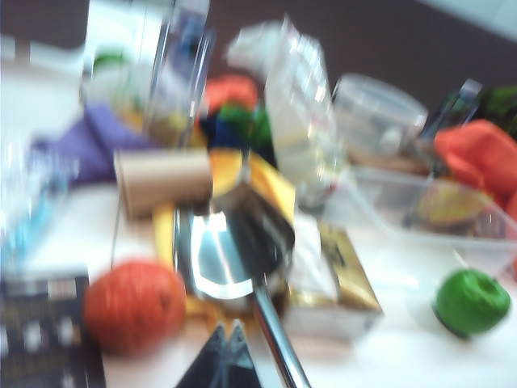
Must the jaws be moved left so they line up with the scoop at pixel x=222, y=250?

yes

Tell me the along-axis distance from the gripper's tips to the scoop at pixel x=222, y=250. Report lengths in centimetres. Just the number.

21.9

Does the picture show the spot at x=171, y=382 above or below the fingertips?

below

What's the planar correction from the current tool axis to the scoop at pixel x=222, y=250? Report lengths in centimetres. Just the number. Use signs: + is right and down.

-4.1, 12.5

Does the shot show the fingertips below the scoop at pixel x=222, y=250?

yes

